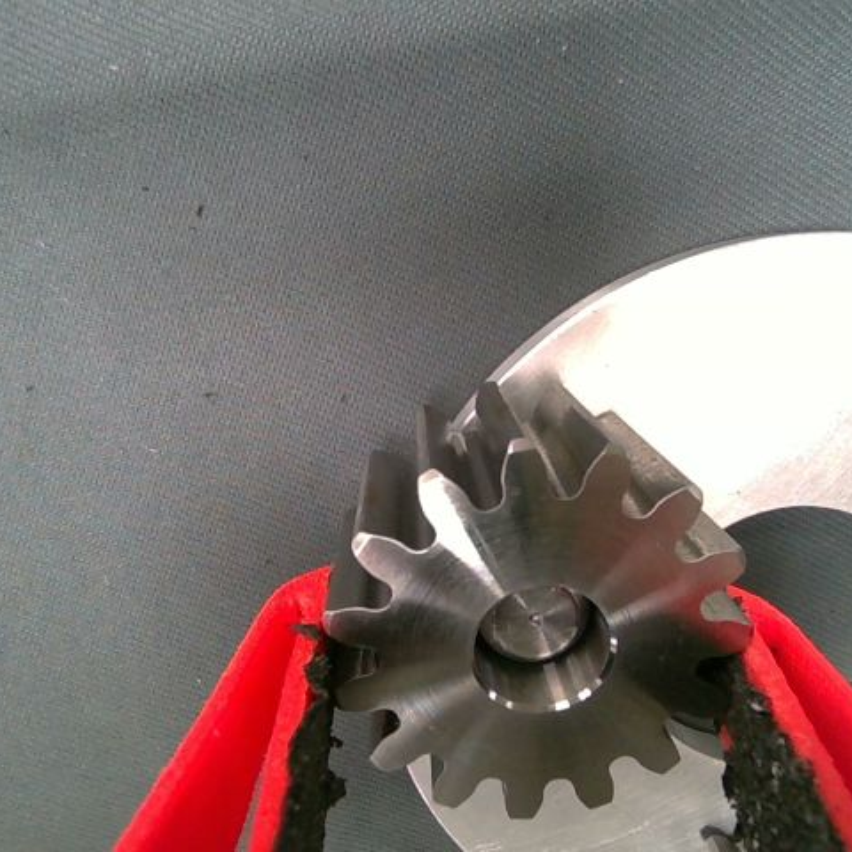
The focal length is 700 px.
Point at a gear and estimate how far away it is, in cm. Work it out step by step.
Position in the image: (533, 616)
Endpoints: (351, 549), (703, 659)
Size in the image = sqrt((703 - 351)^2 + (659 - 549)^2) = 369 px
Actual size ≈ 4.2 cm
Depth = focal length * actual size / size in the image = 700 * 4.2 / 369 = 8.0 cm
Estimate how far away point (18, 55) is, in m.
0.095
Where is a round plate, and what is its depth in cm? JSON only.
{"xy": [801, 368], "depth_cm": 10.9}
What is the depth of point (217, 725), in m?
0.068
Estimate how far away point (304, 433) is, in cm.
11.3
